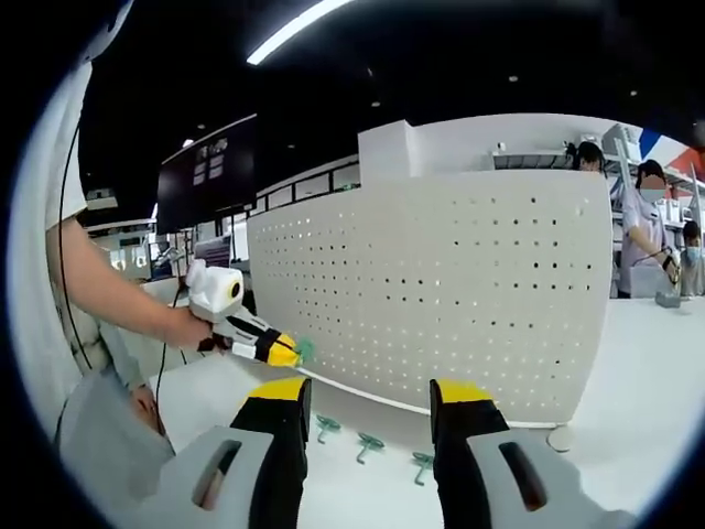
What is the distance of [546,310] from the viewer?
0.735 feet

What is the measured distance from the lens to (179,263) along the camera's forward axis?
374.0cm

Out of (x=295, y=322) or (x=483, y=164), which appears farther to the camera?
(x=483, y=164)

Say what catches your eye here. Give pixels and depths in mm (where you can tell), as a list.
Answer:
- white table (651, 375)
- board (529, 287): 235 mm
- green hook (302, 351): 288 mm

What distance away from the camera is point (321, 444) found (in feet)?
0.904

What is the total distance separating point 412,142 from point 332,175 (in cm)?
172.5

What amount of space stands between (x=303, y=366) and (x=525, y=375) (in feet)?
1.474

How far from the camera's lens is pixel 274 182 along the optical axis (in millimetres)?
4510

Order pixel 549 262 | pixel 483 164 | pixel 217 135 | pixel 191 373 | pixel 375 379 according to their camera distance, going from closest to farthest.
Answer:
1. pixel 549 262
2. pixel 375 379
3. pixel 191 373
4. pixel 217 135
5. pixel 483 164

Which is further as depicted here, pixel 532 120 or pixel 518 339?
pixel 532 120

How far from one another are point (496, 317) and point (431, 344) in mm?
102

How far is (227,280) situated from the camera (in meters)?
0.265

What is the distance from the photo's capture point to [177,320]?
0.246 meters

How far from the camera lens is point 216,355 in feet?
1.810

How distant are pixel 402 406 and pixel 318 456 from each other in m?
0.173

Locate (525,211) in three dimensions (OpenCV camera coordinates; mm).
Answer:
(190, -71, 225)

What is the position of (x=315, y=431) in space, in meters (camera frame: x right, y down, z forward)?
(-0.082, 0.261, 0.307)

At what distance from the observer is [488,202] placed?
0.249 metres
